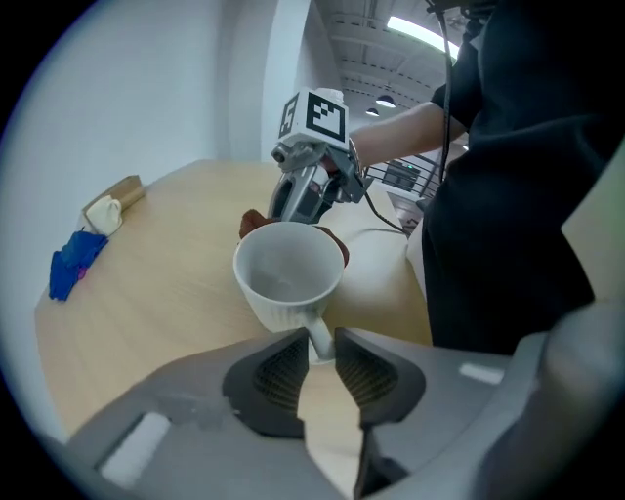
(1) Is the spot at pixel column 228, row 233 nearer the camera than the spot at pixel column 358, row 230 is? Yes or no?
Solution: Yes
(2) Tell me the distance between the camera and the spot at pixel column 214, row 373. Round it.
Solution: Roughly 0.04 metres.
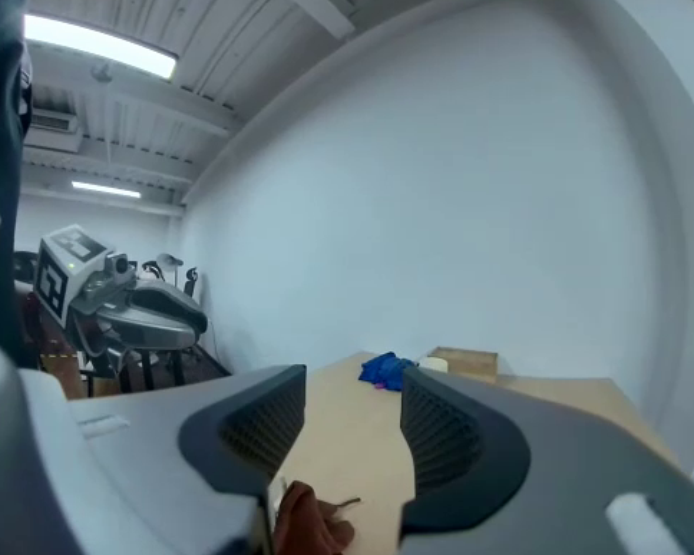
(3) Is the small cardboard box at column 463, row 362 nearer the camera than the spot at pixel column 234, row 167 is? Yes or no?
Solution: Yes
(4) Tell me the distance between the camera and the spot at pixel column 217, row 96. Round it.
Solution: Roughly 1.82 metres.
